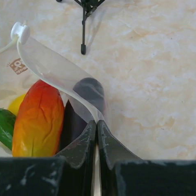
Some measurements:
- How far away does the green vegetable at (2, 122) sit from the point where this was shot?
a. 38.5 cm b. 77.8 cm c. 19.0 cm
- c. 19.0 cm
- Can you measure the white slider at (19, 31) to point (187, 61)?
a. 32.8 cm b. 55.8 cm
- a. 32.8 cm
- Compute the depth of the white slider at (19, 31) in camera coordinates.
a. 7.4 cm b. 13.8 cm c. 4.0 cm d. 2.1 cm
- b. 13.8 cm
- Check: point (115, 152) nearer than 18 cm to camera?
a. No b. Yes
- b. Yes
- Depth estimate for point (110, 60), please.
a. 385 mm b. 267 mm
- a. 385 mm
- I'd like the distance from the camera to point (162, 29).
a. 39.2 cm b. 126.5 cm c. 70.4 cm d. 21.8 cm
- a. 39.2 cm
